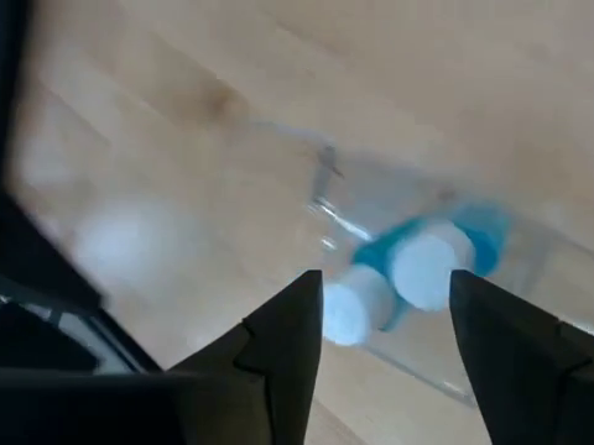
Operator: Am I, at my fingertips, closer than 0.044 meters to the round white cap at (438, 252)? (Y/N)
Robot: Y
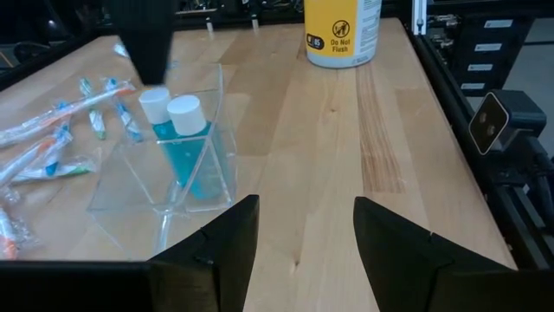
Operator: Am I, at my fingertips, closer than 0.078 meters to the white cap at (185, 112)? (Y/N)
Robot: N
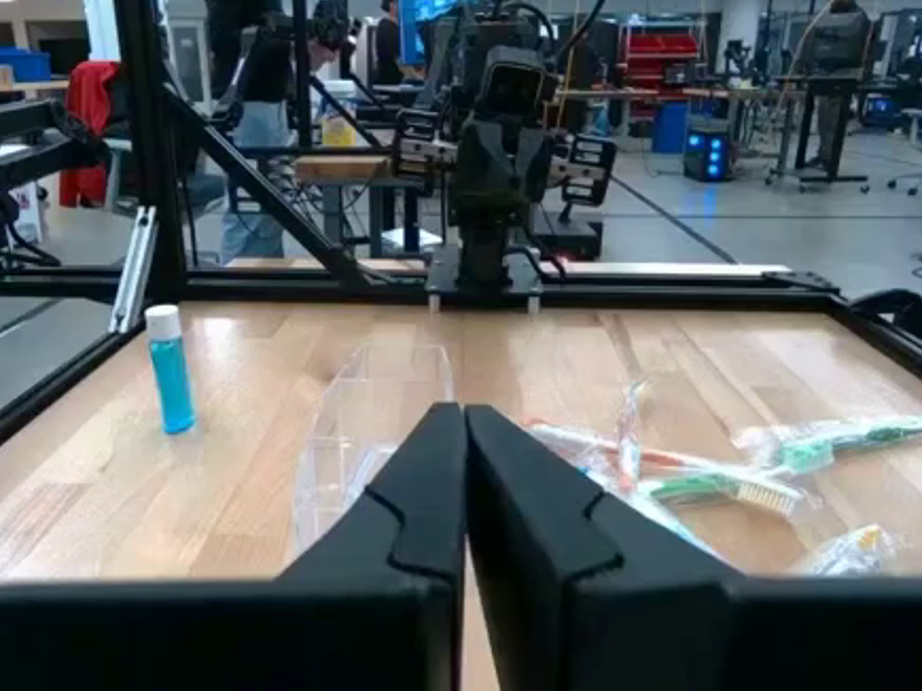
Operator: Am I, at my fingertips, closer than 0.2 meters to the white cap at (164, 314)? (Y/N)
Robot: N
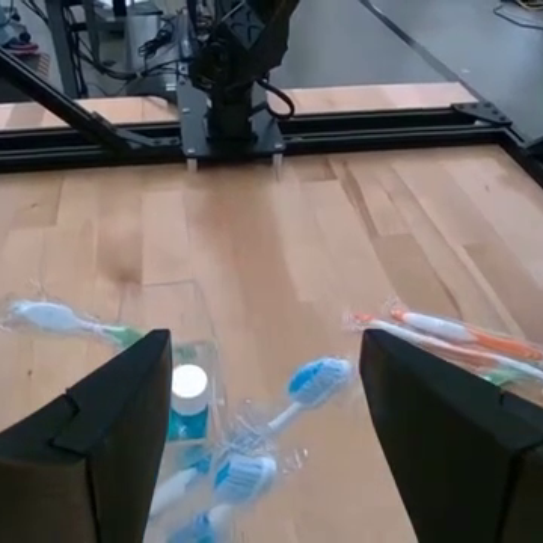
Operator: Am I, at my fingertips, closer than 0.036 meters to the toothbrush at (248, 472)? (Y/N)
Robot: N
